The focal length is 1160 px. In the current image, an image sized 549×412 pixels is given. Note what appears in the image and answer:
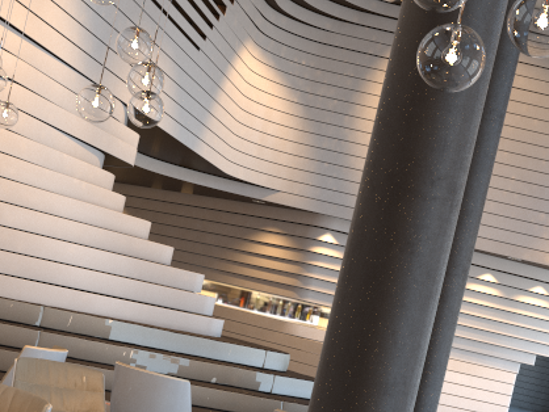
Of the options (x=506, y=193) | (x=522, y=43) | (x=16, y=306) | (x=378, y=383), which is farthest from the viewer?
(x=506, y=193)

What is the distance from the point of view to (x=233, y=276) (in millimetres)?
17877

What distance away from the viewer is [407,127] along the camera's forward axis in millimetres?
4168

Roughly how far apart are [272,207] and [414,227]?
13107 mm

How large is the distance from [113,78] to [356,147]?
636 centimetres

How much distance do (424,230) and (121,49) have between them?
182 cm

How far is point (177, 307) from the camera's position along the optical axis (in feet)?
33.2

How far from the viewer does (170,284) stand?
10.1m

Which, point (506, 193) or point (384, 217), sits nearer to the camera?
point (384, 217)

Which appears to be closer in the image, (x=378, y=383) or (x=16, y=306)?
(x=378, y=383)

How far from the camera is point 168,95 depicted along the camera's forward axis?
12518mm

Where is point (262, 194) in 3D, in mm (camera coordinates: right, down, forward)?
(-181, -149, 16420)

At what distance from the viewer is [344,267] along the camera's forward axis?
4.24 meters

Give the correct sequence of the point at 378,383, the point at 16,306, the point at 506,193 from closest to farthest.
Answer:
1. the point at 378,383
2. the point at 16,306
3. the point at 506,193

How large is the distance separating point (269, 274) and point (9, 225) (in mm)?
8829

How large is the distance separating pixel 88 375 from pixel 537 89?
464 inches

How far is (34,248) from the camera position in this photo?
900 centimetres

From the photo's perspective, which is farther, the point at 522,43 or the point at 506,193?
the point at 506,193

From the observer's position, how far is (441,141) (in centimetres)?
415

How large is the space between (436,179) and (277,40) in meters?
12.3

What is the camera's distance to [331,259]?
55.6 ft

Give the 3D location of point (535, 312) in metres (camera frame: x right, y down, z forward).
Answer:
(3.95, 1.64, 17.74)

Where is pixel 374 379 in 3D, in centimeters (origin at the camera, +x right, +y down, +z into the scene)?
(35, 62, 408)
